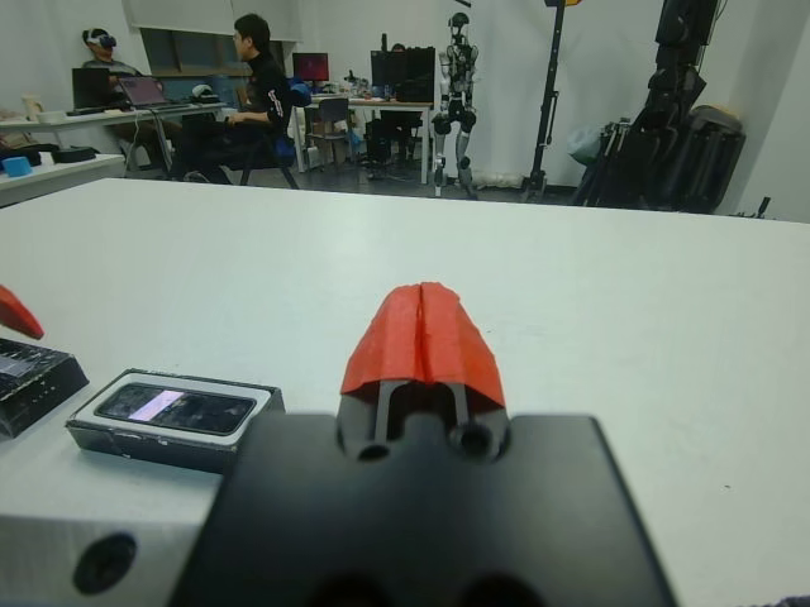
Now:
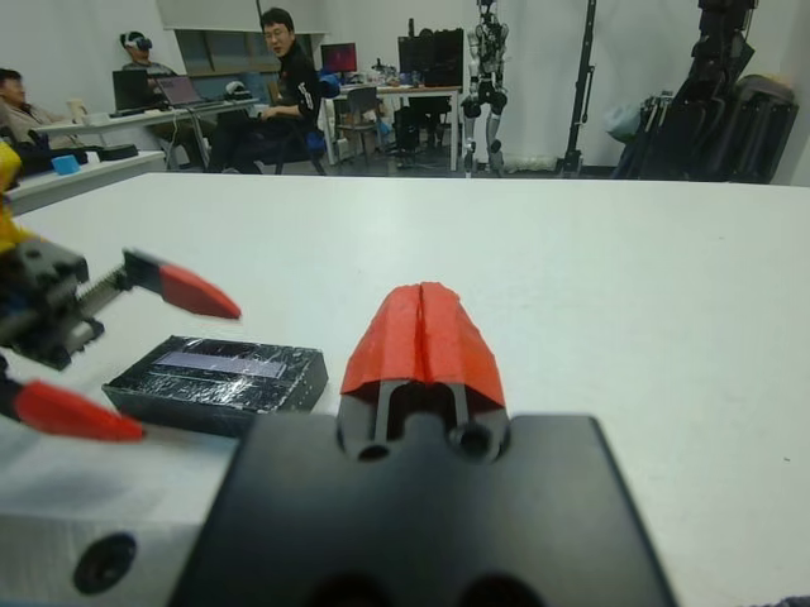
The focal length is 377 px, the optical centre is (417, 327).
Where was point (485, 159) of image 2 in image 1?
[454, 175]
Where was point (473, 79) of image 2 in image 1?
[444, 97]
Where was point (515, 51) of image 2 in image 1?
[485, 72]
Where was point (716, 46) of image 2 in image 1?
[671, 79]
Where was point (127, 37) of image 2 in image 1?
[90, 34]
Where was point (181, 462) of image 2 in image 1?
[142, 497]
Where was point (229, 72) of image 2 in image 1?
[196, 74]
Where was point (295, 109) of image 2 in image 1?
[264, 116]
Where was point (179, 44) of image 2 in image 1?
[144, 44]
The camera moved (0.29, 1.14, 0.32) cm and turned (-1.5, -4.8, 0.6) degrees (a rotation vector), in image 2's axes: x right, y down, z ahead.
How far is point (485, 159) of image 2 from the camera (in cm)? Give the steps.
In image 1: (454, 175)
Lens distortion: small
With the camera's turn undone = (454, 175) rotated by (1.5, 4.8, -0.6) degrees = (485, 161)
Disparity in y = 161 − 159 = 2 px, too small to triangulate
Depth by eye ≈ 310.6 cm
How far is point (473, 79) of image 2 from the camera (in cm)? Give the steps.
In image 1: (444, 97)
Lens distortion: small
With the camera's turn undone = (444, 97) rotated by (1.5, 4.8, -0.6) degrees = (474, 81)
Disparity in y = 81 − 79 = 2 px, too small to triangulate
Depth by eye ≈ 278.8 cm
